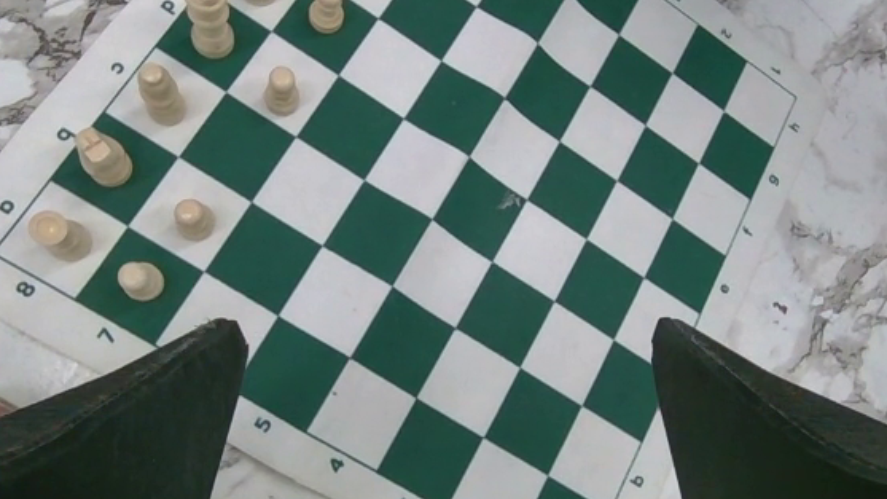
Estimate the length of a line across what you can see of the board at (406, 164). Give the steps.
Physical span ≈ 32.6 cm
Opposite edges: (122, 9), (712, 332)
Apparent span = √((712 − 122)² + (332 − 9)²) = 673 px
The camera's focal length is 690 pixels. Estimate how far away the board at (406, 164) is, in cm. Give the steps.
Depth = focal length × physical span ÷ apparent span = 690 × 32.6 ÷ 673 = 33.4 cm
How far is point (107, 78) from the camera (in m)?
0.30
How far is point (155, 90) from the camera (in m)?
0.27
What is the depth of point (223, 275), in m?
0.30
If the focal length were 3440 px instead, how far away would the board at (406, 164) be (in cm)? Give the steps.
Depth = focal length × physical span ÷ apparent span = 3440 × 32.6 ÷ 673 = 166.6 cm
